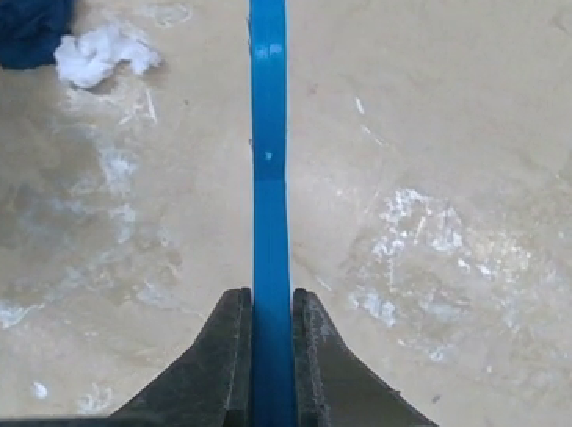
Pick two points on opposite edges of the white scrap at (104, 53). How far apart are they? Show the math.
Physical size ≈ 4.9 cm
Opposite edges: (57, 67), (145, 43)
Size in pixels = sqrt((145 - 57)^2 + (67 - 43)^2) = 91 px
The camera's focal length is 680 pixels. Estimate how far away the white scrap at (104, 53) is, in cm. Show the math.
Depth = focal length * physical size / size in pixels = 680 * 4.9 / 91 = 36.6 cm
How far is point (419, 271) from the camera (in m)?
0.372
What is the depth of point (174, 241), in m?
0.374
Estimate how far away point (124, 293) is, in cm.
37.5
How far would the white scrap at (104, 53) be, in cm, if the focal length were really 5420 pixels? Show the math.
Depth = focal length * physical size / size in pixels = 5420 * 4.9 / 91 = 291.8 cm
